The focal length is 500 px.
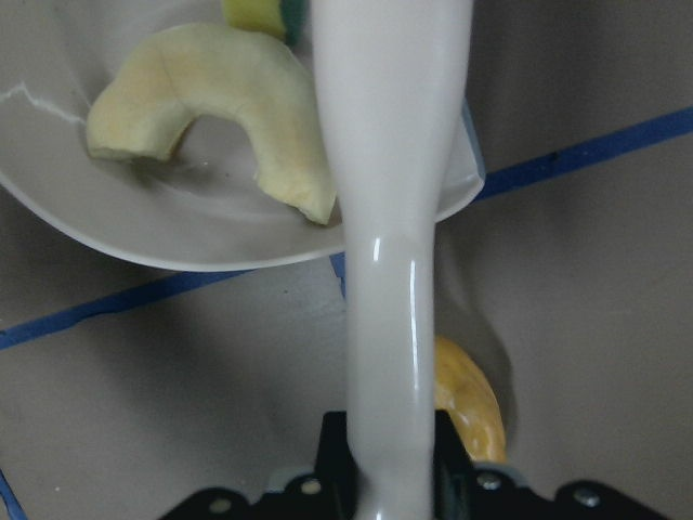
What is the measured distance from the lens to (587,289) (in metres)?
0.220

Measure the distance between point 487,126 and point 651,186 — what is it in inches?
2.82

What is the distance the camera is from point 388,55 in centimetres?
12.0

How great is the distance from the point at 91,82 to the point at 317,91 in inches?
4.37

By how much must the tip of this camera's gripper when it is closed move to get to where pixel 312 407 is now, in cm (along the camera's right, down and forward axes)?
(-3.1, 1.7, 9.4)

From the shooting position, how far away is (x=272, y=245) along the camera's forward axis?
195 millimetres

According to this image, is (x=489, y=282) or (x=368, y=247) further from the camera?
(x=489, y=282)

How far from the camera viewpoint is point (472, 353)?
9.23 inches

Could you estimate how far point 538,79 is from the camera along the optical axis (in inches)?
7.92

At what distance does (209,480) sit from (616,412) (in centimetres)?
21.2

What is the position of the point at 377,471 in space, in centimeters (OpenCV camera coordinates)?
(0.6, 5.6, 13.1)

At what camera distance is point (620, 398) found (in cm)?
23.1

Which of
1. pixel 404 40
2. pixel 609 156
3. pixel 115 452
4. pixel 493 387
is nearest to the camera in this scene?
pixel 404 40

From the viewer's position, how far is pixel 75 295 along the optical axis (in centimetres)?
25.5

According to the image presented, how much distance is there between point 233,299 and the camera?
24.4 cm

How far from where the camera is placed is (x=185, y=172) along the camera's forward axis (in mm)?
204

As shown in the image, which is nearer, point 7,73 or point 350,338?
point 350,338

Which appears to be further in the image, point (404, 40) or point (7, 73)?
point (7, 73)

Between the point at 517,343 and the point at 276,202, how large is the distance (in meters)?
0.126

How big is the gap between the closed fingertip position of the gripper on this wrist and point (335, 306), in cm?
8.8

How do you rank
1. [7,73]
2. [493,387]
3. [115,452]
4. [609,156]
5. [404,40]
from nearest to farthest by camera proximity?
[404,40] < [7,73] < [609,156] < [493,387] < [115,452]

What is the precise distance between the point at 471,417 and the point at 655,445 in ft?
0.351

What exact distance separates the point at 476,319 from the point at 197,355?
140mm

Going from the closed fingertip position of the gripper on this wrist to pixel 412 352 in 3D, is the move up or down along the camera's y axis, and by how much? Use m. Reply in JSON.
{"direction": "up", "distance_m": 0.036}

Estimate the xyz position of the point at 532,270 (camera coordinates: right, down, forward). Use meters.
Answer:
(0.079, 0.006, 0.221)

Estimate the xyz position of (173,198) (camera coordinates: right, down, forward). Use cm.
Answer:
(-7.1, -2.3, 19.7)

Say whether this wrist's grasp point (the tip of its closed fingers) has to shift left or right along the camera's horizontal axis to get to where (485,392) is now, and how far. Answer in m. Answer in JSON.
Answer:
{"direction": "right", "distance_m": 0.043}
